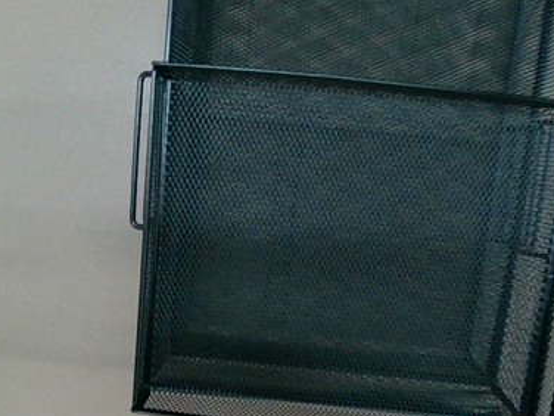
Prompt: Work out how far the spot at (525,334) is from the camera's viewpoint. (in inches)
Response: Around 14.4 inches.

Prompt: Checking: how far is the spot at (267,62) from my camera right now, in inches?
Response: I'd say 18.0 inches.

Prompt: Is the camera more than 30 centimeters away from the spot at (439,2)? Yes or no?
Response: yes

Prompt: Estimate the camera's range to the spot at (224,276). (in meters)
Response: I'd estimate 0.467 meters.

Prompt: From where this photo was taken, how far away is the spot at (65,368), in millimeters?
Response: 480 millimeters or so.

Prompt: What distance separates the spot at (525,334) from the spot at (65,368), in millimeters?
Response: roughly 366 millimeters

